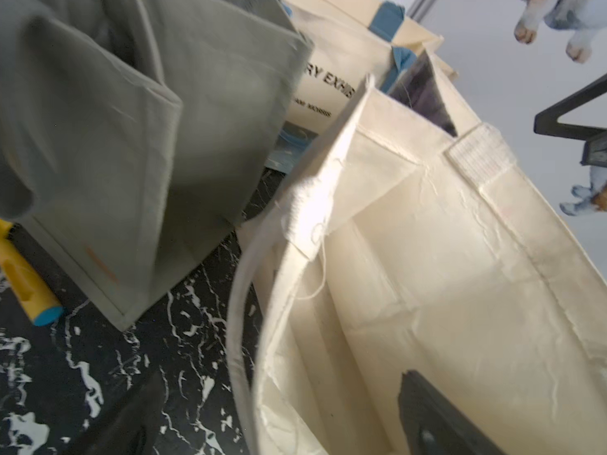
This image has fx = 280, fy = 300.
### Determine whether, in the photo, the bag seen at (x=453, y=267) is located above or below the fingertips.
The bag seen at (x=453, y=267) appears above the fingertips in the photo.

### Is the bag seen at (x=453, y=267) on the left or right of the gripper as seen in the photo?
Should be right.

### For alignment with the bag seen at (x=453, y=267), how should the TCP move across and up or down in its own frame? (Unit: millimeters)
Go 157 millimeters right and 55 millimeters down.

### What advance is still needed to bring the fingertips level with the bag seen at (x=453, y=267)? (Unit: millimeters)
Approx. 150 millimeters.

